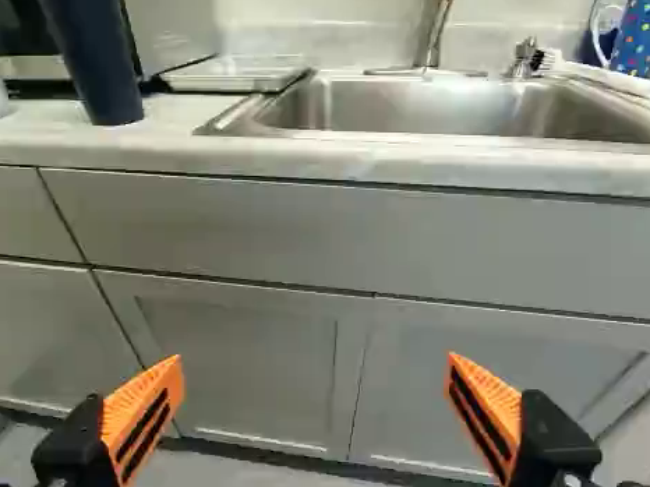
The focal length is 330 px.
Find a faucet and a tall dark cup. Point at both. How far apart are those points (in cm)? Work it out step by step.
Faucet: pixel (438, 4), depth ≈ 60.4 cm
Tall dark cup: pixel (87, 39), depth ≈ 36.7 cm
Difference across the image ≈ 54.8 cm
Depth difference = 60.4 − 36.7 = 23.7 cm
Straight-line distance = √(difference across the image² + depth difference²) = √(54.8² + 23.7²) = 59.7 cm
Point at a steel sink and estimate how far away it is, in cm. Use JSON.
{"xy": [438, 106], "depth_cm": 70.6}
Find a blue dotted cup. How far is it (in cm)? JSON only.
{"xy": [647, 34], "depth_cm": 55.0}
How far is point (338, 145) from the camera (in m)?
0.356
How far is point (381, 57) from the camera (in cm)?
77.7
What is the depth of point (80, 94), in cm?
40.8
